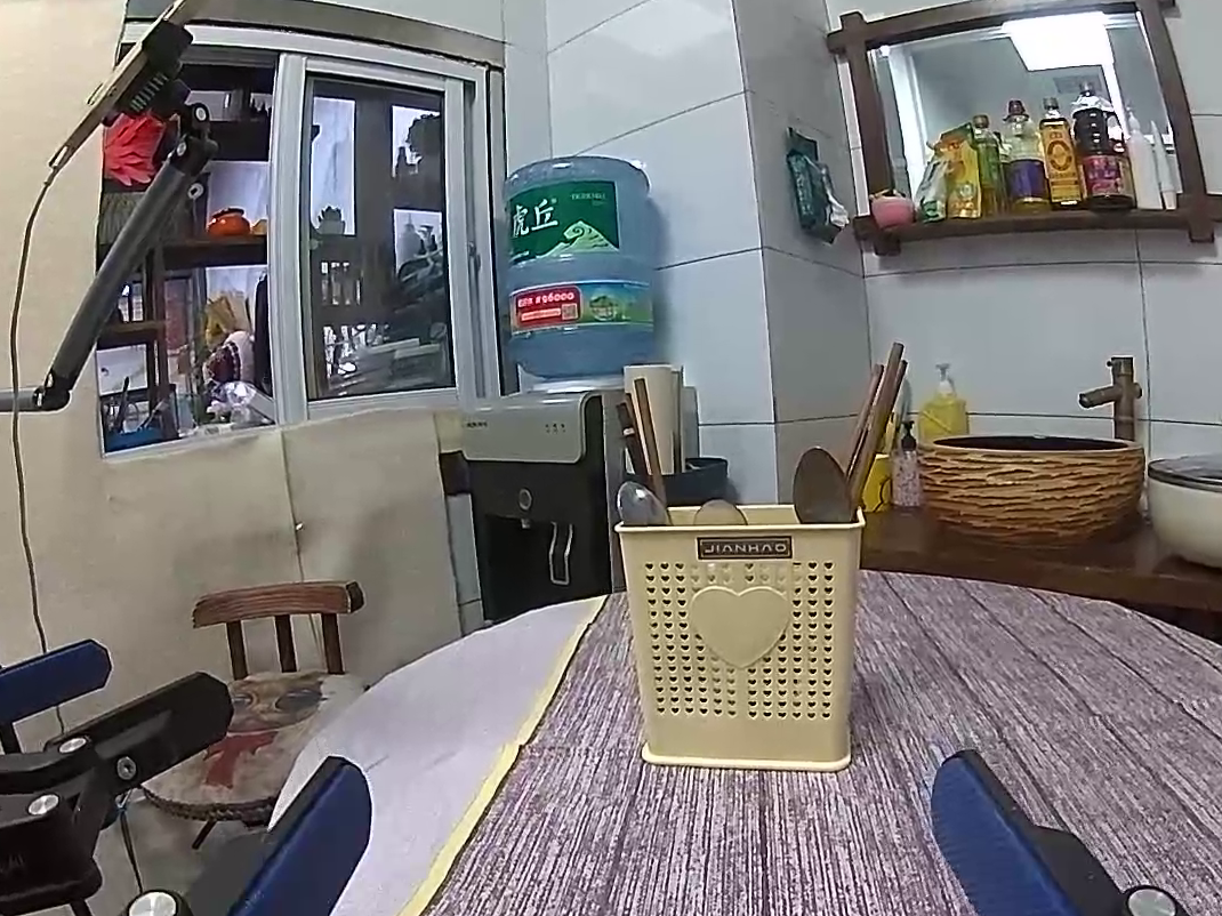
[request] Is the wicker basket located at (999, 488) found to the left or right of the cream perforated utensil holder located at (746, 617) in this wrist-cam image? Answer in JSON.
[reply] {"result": "right"}
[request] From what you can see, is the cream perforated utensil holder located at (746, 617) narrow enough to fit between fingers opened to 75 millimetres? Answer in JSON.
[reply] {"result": false}
